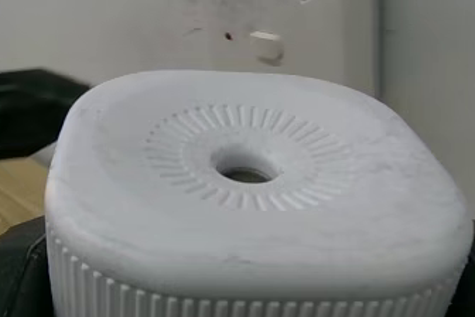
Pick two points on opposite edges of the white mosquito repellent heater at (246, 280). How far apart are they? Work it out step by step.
Actual size: about 5.0 cm
Edge pixels: (50, 275), (455, 286)
Size in pixels = sqrt((455 - 50)^2 + (286 - 275)^2) = 405 px
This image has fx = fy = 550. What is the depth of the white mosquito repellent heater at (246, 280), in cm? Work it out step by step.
Depth = focal length * actual size / size in pixels = 550 * 5.0 / 405 = 6.8 cm
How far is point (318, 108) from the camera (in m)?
0.10
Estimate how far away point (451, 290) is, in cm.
7.0
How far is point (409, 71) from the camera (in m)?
0.25
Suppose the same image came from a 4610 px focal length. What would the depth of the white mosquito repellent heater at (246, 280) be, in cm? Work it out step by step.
Depth = focal length * actual size / size in pixels = 4610 * 5.0 / 405 = 56.9 cm
